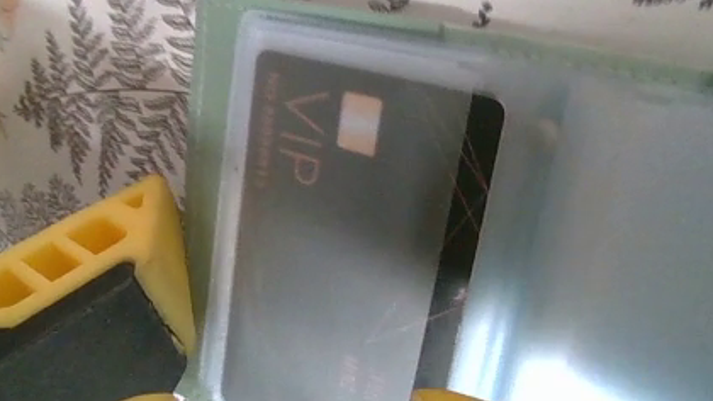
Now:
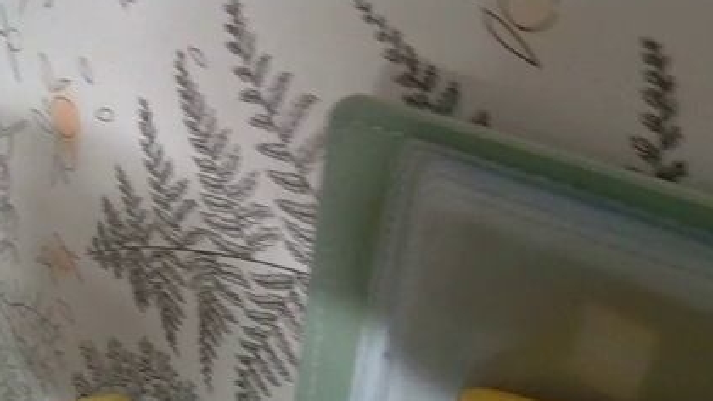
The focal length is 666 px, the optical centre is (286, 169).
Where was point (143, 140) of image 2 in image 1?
[71, 5]
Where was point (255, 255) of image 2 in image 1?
[148, 85]
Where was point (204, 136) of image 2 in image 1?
out of view
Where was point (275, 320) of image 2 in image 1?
[159, 135]
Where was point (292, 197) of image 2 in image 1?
[178, 34]
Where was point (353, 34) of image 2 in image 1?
out of view
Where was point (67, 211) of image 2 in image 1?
out of view
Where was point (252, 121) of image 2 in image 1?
out of view
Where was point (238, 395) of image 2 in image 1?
hidden
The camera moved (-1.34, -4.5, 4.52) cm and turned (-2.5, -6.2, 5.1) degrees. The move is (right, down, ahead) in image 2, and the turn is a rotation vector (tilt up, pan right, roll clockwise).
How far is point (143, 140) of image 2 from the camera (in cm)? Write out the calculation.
Same point in image 1: (71, 5)
Lens distortion: small
Without the rotation = (71, 5) rotated by (2.5, 6.2, -5.1) degrees = (132, -4)
Parallax in y = -4 - 140 = -144 px
Pixels from centre = -4 - 169 = -173 px
Depth = (focal length * move down - pixels from centre * move ahead) / parallax = (666 * (-4.5) - (-173) * 4.52) / (-144) = (-2997 - (-781.96)) / (-144) = -2215.04 / (-144) = 15.4 cm
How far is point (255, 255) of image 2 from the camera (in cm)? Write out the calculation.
Same point in image 1: (148, 85)
Lens distortion: small
Without the rotation = (148, 85) rotated by (2.5, 6.2, -5.1) degrees = (213, 66)
Parallax in y = 66 - 255 = -189 px
Pixels from centre = 66 - 169 = -103 px
Depth = (focal length * move down - pixels from centre * move ahead) / parallax = (666 * (-4.5) - (-103) * 4.52) / (-189) = (-2997 - (-465.56)) / (-189) = -2531.44 / (-189) = 13.4 cm
